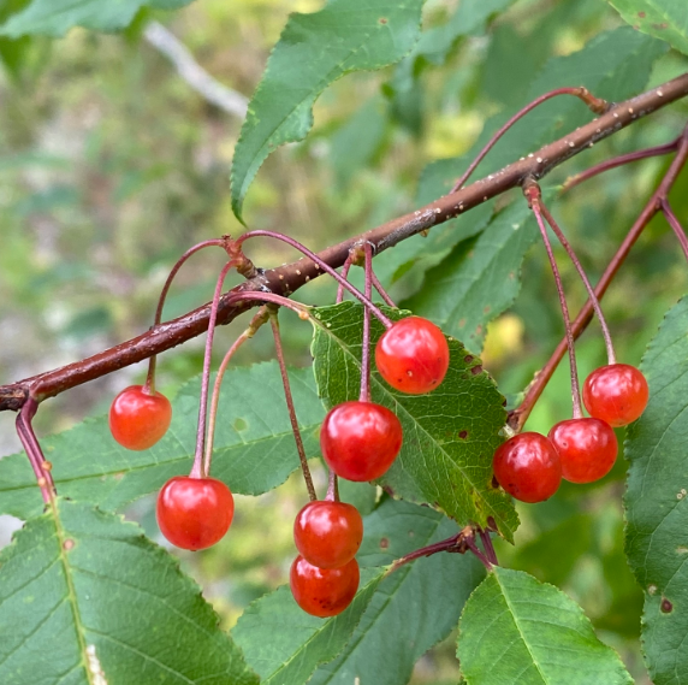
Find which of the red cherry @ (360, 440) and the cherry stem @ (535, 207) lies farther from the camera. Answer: The cherry stem.
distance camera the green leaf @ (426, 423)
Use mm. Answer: Approx. 94 mm.
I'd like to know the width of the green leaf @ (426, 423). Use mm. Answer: Approx. 14 mm.
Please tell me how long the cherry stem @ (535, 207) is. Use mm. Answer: Approx. 25 mm.
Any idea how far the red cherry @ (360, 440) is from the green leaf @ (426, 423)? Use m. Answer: Approx. 0.013 m.
